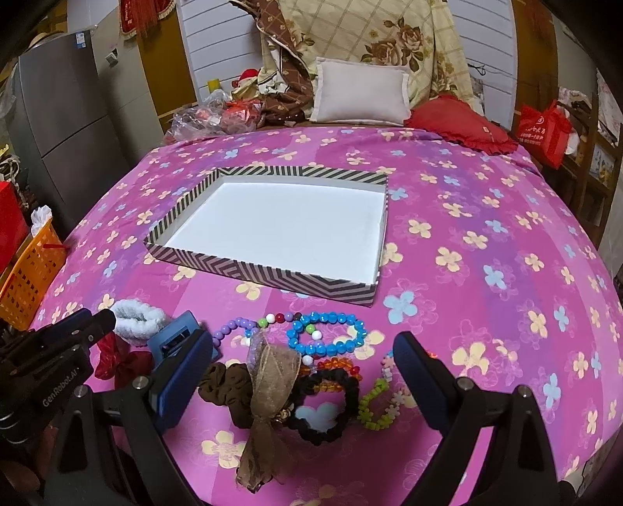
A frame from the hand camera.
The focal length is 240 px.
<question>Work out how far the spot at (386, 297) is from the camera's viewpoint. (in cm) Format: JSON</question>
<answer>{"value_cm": 24}</answer>
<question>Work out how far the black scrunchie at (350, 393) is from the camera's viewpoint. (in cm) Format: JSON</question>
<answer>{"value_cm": 17}</answer>
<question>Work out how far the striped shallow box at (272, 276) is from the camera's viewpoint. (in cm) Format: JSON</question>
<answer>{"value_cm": 25}</answer>
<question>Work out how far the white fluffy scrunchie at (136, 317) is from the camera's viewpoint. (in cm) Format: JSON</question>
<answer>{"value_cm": 21}</answer>
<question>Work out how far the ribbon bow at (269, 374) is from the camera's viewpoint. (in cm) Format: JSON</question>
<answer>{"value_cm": 15}</answer>
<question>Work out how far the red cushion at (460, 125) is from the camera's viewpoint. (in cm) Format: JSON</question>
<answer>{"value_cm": 53}</answer>
